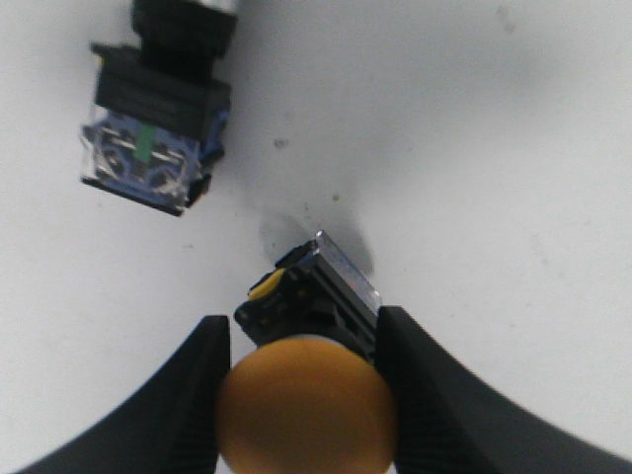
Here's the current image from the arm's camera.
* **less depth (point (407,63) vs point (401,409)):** point (401,409)
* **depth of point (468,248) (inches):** 7.0
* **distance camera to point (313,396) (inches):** 3.5
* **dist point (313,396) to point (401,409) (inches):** 0.7
